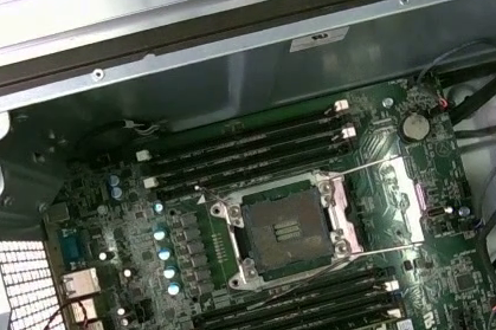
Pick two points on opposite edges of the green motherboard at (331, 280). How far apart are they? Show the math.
Actual span ≈ 28.3 cm
Edges: (102, 320), (476, 256)
Apparent span = √((476 − 102)² + (320 − 256)²) = 379 px
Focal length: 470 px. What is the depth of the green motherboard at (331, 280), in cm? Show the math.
Distance = focal length × actual span / apparent span = 470 × 28.3 / 379 = 35.1 cm
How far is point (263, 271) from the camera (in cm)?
34.5
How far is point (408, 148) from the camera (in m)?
0.354
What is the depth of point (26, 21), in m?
0.369
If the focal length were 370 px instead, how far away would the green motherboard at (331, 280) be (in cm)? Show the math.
Distance = focal length × actual span / apparent span = 370 × 28.3 / 379 = 27.6 cm
